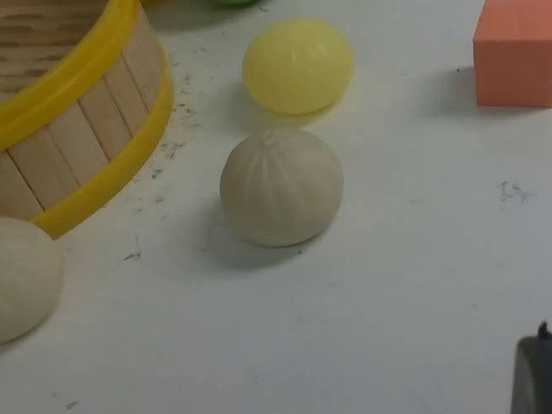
camera to the surface at [416, 192] distance pls
Tell me briefly.
Answer:
Somewhere near 31.9 centimetres.
The surface at [549, 243] or the surface at [397, 175], which one's closer? Tell me briefly.
Answer:
The surface at [549, 243] is nearer the lens.
How far off is the surface at [146, 277] from whoever took this picture? Tell me briefly.
Answer:
I'd estimate 32.1 centimetres.
depth from camera for the surface at [440, 276]
Tell me briefly.
Answer:
28.2 centimetres.
Estimate the distance between the camera and the surface at [426, 185]. Tell me briefly.
Answer:
Maybe 32.1 centimetres.
Can you measure the surface at [397, 175] to the surface at [1, 199]? Tell me briefly.
Answer:
~16.9 centimetres
How far away does the surface at [1, 199] sit from the point where this was shot? Tell me briefly.
Answer:
The camera is 33.0 centimetres from the surface at [1, 199].
